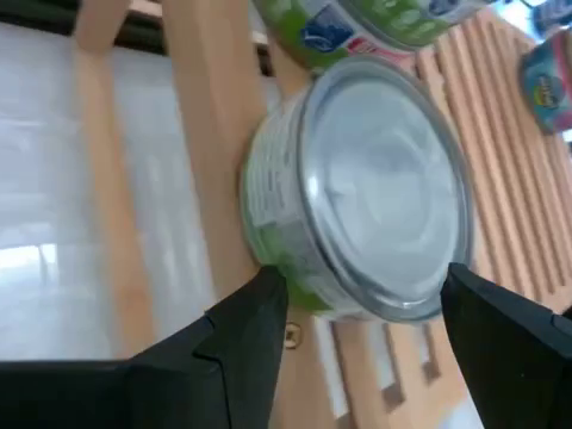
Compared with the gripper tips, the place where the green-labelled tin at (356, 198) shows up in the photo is higher.
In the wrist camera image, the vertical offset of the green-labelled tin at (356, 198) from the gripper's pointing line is 2.2 cm up.
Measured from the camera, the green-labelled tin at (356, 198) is 11.3 cm away.
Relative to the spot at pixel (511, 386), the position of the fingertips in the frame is higher.
